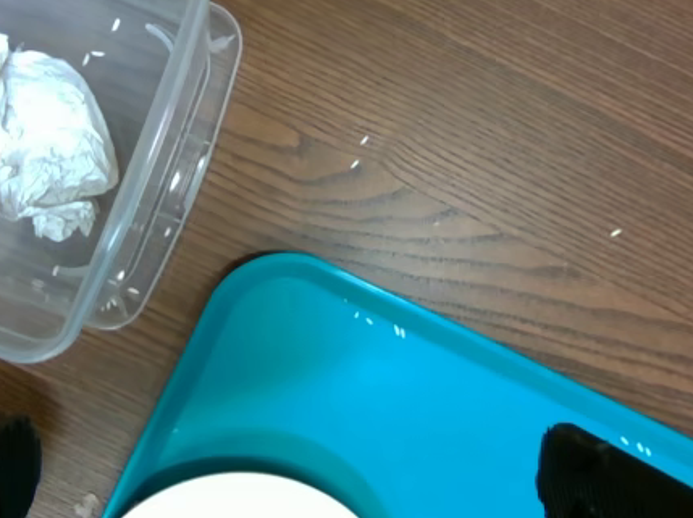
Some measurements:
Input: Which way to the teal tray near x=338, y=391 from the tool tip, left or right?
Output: right
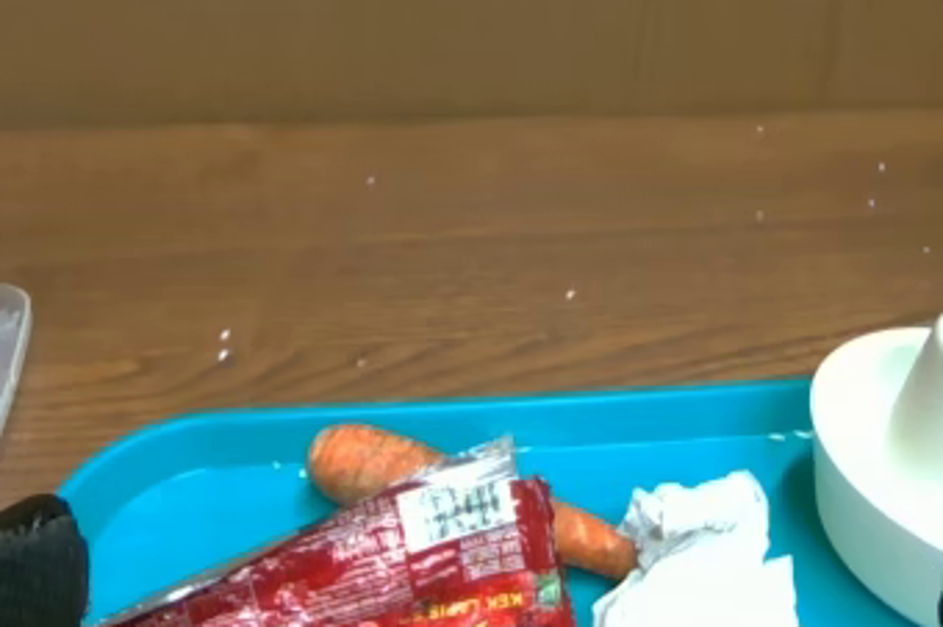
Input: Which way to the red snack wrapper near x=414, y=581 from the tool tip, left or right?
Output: left
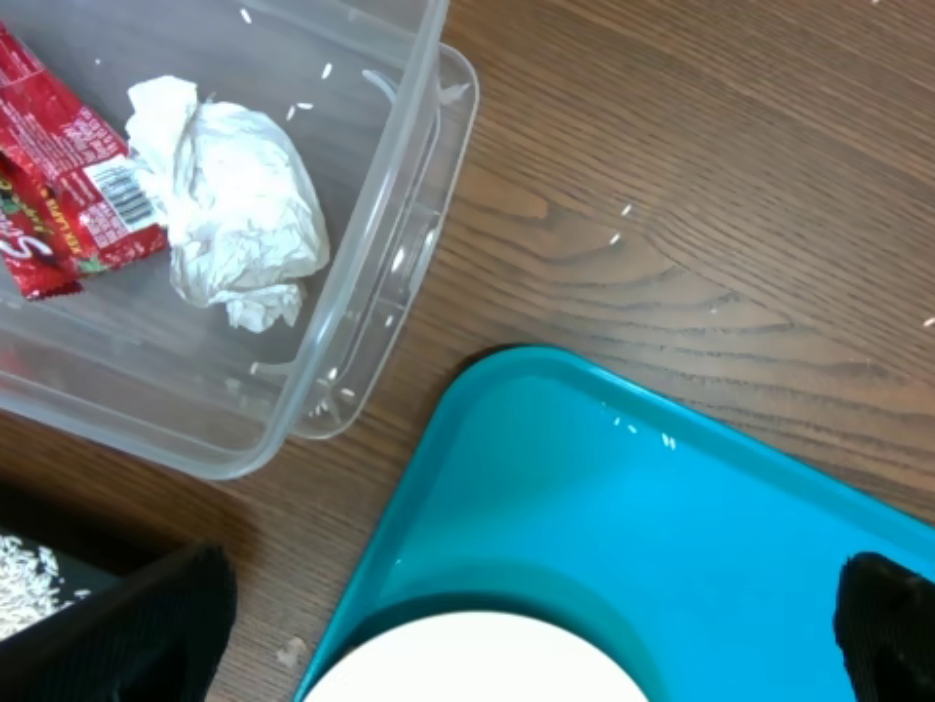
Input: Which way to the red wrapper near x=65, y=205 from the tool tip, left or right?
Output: left
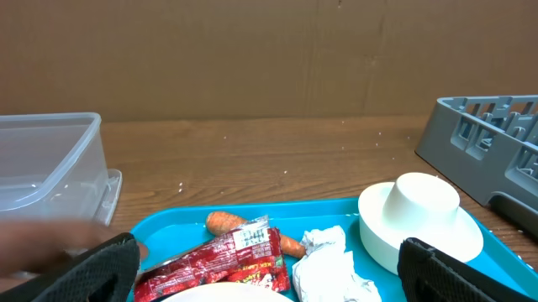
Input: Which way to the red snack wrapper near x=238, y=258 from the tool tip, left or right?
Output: left
